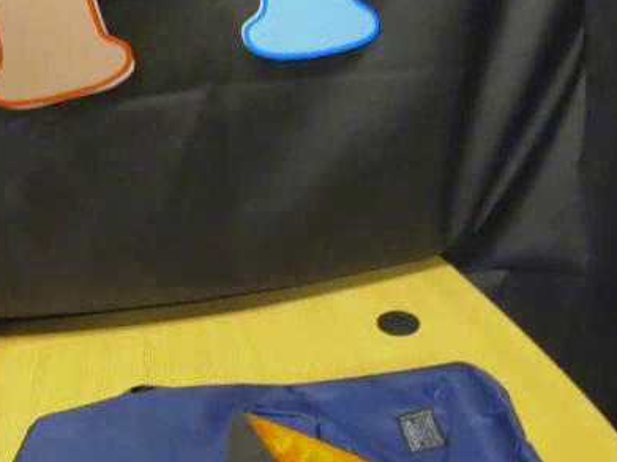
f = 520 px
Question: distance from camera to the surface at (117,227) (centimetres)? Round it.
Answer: 52 cm from the camera.

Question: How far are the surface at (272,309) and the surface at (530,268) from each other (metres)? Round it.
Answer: roughly 0.44 m

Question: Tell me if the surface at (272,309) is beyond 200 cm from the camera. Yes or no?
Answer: No

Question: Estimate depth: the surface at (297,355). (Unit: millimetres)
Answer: 565 mm.

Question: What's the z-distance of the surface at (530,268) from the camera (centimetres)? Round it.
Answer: The camera is 78 cm from the surface at (530,268).

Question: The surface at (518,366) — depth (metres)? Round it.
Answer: The depth is 0.56 m.

